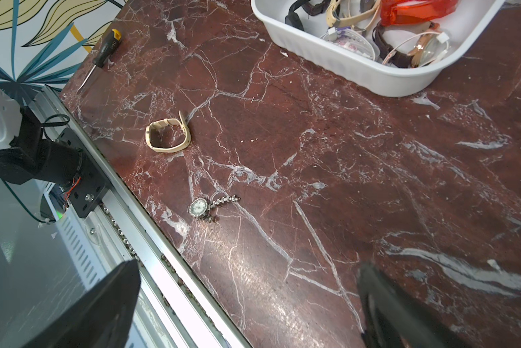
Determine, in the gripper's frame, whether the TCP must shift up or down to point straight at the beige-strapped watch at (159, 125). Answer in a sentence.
For pointing at the beige-strapped watch at (159, 125), the required vertical shift in the tool frame is down.
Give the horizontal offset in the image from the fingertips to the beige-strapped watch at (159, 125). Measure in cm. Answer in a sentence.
Laterally, the beige-strapped watch at (159, 125) lies away from the gripper tips by 14.0 centimeters to the left.
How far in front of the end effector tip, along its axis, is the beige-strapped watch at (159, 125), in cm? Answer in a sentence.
Along the tool axis, the beige-strapped watch at (159, 125) sits beyond the tool tip by 27.7 centimeters.
